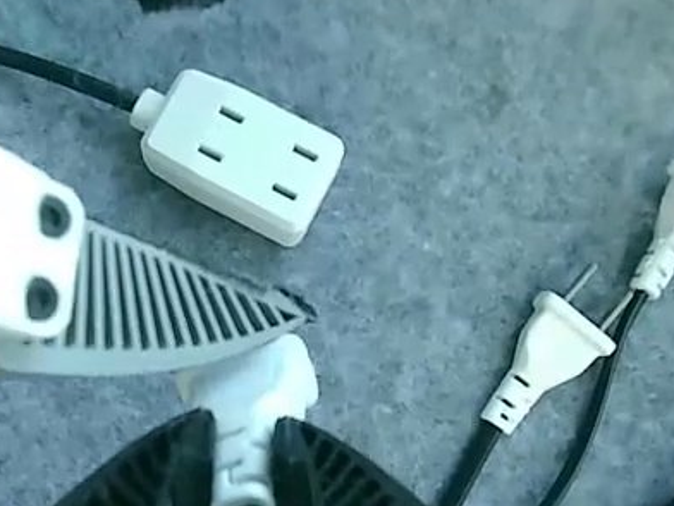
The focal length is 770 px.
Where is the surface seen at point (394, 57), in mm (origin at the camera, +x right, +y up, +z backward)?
(17, 58, -233)

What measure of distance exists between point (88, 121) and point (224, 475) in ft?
0.435

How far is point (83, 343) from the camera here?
0.346 feet

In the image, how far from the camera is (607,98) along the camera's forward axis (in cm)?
24.0

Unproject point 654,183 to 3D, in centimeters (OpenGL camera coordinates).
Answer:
(9.3, 2.0, -23.5)

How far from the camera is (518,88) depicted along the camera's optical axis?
0.775ft

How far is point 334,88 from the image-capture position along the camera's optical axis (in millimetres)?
229

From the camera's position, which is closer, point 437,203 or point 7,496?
point 7,496

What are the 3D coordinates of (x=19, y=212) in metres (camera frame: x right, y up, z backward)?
(-0.039, 0.005, -0.094)

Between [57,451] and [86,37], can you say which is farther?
[86,37]

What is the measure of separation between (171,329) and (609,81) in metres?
0.173

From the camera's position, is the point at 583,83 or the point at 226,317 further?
the point at 583,83

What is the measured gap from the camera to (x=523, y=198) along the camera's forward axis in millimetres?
229

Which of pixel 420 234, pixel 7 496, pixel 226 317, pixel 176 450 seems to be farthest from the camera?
pixel 420 234

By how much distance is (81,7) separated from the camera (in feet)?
0.736

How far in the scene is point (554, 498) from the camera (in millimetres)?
207

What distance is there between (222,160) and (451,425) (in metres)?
0.094

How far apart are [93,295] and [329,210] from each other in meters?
0.116

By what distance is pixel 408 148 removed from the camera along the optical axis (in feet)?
0.746

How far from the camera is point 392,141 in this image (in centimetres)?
22.7

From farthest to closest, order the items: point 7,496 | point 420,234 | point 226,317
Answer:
point 420,234
point 7,496
point 226,317

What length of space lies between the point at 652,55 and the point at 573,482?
0.130 metres
